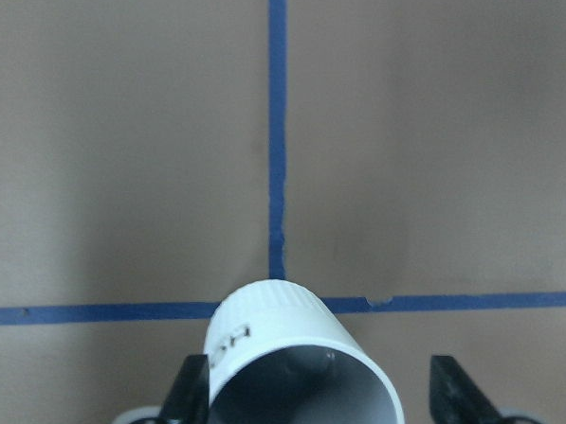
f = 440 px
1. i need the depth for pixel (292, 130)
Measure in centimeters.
27.1 centimeters
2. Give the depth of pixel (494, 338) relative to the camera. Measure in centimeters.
30.4 centimeters
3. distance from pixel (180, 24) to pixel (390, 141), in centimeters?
14.5 centimeters
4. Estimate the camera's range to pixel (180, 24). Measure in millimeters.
256 millimeters
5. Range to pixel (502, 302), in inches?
11.9 inches
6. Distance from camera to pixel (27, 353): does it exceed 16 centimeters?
yes
